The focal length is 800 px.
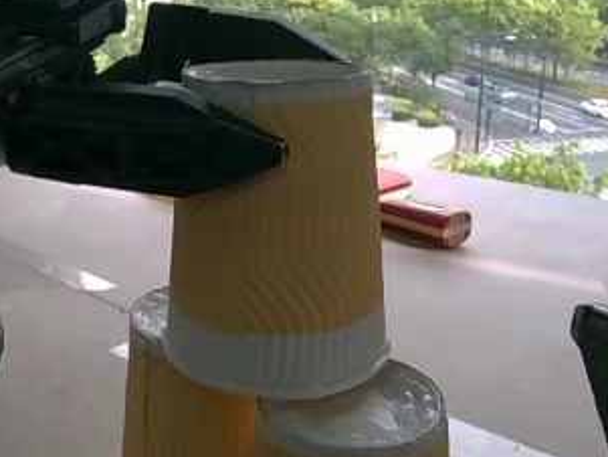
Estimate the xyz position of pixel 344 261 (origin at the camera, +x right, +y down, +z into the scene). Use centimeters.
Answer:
(1.0, 0.9, 21.7)

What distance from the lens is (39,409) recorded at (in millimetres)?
365

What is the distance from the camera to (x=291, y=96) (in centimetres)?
20.0

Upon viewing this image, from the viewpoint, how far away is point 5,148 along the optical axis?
21.4cm

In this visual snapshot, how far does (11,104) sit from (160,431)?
12.2 cm

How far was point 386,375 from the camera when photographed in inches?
9.41

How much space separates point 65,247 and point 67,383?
0.201m

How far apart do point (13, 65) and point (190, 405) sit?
12.1 centimetres

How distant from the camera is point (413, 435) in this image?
213 mm

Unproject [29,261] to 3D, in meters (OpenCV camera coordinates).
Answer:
(-0.194, 0.023, 0.546)

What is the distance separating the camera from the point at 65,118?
20.4 centimetres

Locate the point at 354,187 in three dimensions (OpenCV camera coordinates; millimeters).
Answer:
(13, -11, 214)

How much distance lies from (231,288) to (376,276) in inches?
1.66

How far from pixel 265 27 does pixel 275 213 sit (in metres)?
0.072

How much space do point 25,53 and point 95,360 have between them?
228mm

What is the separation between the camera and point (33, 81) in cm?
21.1

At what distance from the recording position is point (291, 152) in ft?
0.667

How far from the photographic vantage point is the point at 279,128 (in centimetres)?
20.2
